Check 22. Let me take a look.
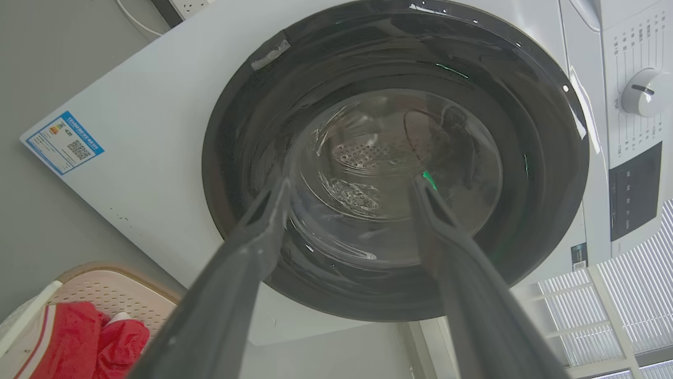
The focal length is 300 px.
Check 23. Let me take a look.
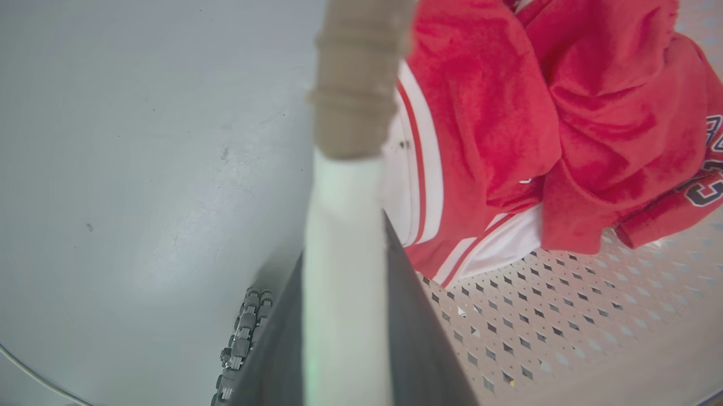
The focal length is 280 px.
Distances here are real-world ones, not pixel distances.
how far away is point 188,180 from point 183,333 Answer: around 268 mm
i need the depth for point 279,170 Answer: around 441 mm
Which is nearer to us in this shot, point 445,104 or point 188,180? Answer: point 445,104
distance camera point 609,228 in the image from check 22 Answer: around 491 mm
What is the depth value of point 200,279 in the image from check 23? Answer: around 447 mm
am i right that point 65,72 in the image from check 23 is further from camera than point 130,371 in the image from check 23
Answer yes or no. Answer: no
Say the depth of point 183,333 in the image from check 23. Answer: around 461 mm
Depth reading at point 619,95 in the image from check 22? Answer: around 343 mm
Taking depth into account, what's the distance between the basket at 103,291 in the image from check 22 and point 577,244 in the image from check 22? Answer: around 749 mm
